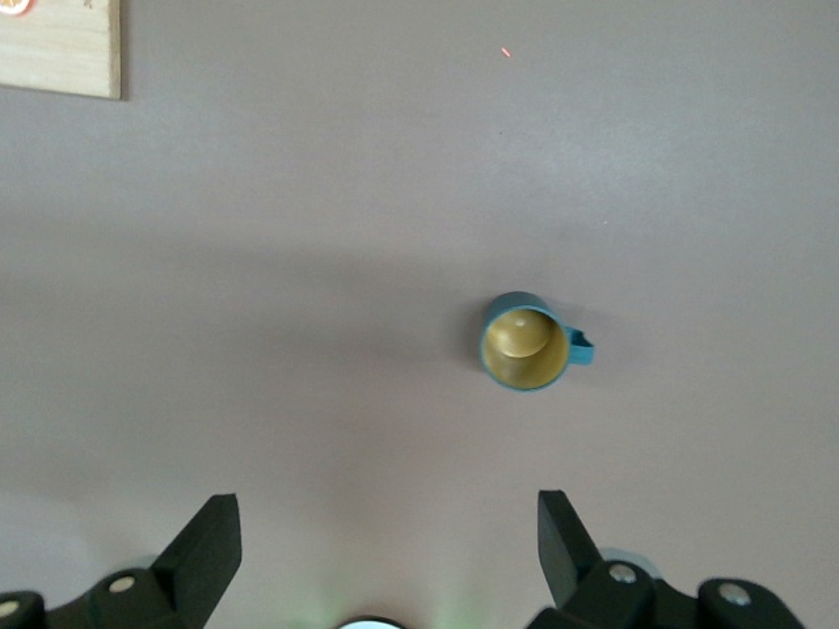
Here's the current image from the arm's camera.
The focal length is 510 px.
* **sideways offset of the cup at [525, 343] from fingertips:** Right by 12.4 centimeters.
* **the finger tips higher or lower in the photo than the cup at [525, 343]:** Lower.
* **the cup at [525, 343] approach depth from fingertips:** 38.1 centimeters.
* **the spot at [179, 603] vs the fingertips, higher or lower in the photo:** Lower.
